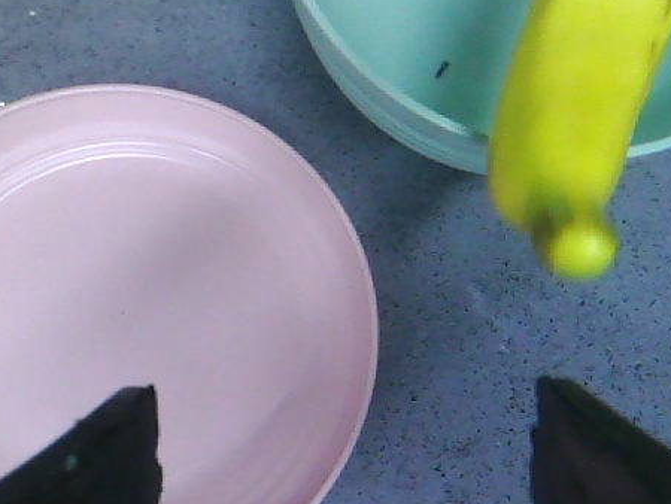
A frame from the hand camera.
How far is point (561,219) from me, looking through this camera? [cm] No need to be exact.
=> 16 centimeters.
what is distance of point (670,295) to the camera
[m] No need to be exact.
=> 0.33 meters.
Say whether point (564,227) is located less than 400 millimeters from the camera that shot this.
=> Yes.
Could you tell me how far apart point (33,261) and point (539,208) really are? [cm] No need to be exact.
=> 21 centimeters.
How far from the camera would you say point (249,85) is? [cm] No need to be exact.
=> 33 centimeters.
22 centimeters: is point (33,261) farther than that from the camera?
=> Yes.
